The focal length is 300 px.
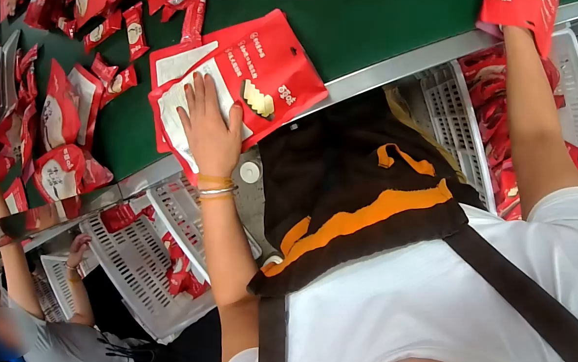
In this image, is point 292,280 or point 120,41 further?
point 120,41

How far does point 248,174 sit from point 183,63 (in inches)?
19.52

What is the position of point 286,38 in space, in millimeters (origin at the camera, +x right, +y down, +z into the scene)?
(-10, -213, 419)

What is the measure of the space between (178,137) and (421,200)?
16.46 inches

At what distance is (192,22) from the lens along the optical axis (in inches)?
18.97

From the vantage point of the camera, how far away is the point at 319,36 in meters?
0.46

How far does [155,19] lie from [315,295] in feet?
1.98

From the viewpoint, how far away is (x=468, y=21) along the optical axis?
39.6 cm

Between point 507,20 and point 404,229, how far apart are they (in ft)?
1.33

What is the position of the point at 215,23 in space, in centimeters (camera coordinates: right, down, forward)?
(-15.6, -29.2, 50.9)

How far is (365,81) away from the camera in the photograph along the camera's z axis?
1.546 feet

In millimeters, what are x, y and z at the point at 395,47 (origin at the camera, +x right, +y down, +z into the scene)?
(172, -222, 442)

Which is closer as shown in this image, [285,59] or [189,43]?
[285,59]

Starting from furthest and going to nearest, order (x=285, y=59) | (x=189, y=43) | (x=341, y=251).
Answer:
(x=189, y=43)
(x=285, y=59)
(x=341, y=251)

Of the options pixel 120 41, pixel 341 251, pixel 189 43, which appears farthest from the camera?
pixel 120 41

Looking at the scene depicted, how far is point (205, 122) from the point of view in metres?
0.45

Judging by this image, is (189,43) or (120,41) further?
(120,41)

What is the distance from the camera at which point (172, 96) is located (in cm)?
48.9

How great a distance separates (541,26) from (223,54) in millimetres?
548

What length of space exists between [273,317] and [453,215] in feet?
0.60

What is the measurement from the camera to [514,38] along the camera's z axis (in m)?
0.33

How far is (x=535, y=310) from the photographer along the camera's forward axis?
13.3 cm

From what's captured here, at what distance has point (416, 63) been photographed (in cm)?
45.0
